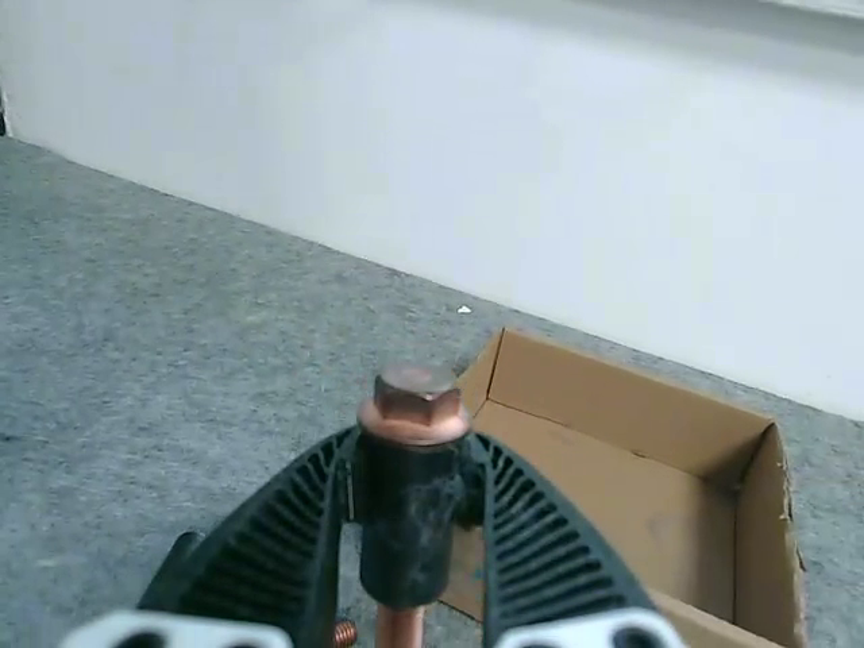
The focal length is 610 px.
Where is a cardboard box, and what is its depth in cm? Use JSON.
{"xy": [677, 471], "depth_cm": 34.2}
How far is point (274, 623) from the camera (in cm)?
7.8
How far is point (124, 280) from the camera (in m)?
0.436
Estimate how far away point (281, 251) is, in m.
0.521
